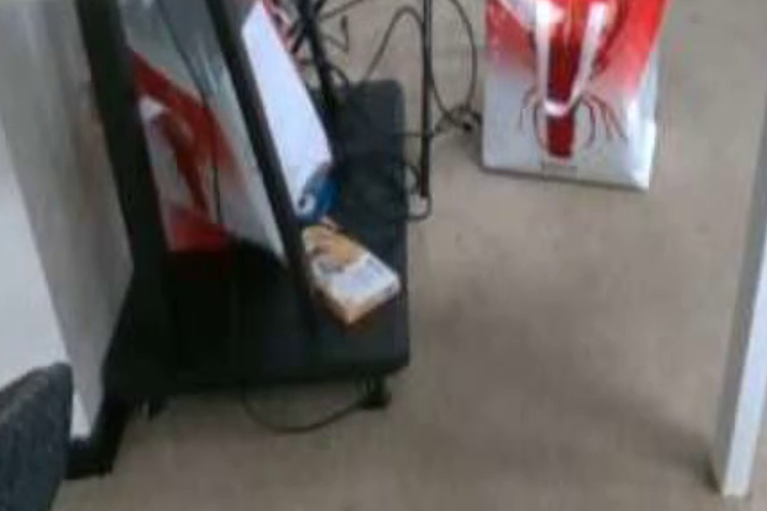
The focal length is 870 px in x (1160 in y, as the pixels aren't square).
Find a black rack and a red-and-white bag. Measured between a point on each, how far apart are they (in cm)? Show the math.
Black rack: at (226, 318), depth ≈ 119.5 cm
Red-and-white bag: at (578, 0), depth ≈ 133.1 cm
Difference across the image ≈ 64.2 cm
Depth difference = 133.1 - 119.5 = 13.6 cm
Straight-line distance = sqrt(difference across the image^2 + depth difference^2) = sqrt(64.2^2 + 13.6^2) = 65.6 cm
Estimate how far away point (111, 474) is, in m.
1.127
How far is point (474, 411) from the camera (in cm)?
113.4
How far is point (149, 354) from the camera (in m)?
1.163
